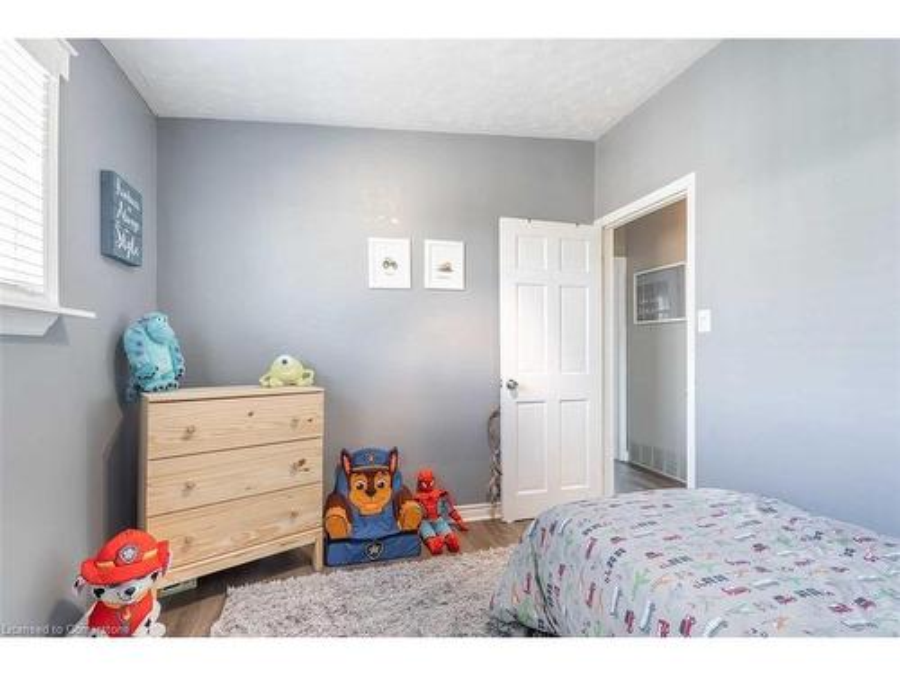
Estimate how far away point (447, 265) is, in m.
2.793
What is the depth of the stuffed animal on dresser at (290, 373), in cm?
233.4
